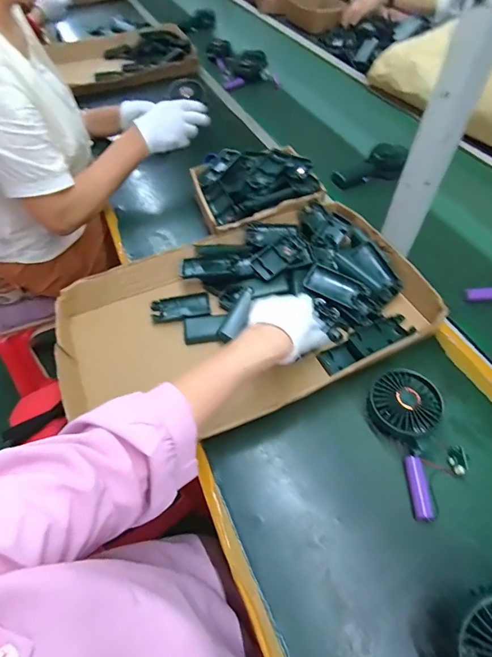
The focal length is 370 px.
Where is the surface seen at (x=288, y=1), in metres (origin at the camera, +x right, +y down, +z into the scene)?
(0.163, -1.265, 1.450)

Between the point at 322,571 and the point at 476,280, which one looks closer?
the point at 322,571

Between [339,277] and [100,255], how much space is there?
0.568 meters

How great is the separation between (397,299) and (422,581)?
36.9 cm

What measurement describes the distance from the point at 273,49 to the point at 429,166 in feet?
4.415

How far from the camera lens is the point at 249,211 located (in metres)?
0.643

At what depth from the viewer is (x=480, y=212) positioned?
2.669 ft

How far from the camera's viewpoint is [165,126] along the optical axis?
0.717m

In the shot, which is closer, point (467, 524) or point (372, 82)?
point (467, 524)

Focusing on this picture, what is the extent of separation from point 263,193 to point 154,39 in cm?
96.7

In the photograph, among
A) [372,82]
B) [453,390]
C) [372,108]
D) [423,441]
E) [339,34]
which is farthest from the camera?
[372,108]

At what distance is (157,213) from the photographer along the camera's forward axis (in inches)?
32.12

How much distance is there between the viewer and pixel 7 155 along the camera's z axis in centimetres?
60.1

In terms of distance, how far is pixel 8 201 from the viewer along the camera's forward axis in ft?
2.381

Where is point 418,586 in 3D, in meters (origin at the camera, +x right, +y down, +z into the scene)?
(0.179, 0.268, 0.389)

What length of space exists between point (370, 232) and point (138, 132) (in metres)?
0.473

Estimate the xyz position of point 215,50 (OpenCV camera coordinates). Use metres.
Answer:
(-0.098, -0.897, 1.210)

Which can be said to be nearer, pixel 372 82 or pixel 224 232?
pixel 224 232

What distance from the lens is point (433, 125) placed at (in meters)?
0.462

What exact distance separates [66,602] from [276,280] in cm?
47.0

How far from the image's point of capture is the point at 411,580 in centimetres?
39.1

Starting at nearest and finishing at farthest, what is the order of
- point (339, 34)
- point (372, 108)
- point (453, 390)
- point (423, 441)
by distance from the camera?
point (423, 441), point (453, 390), point (339, 34), point (372, 108)

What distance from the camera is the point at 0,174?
626 millimetres
